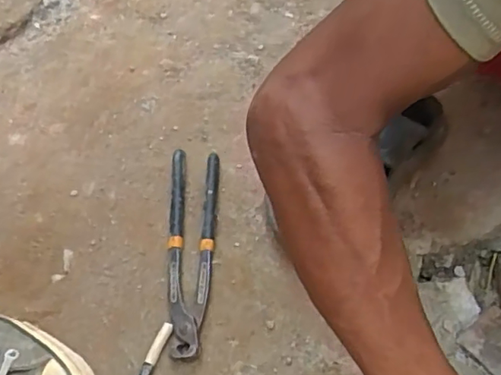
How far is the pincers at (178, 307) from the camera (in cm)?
55.3
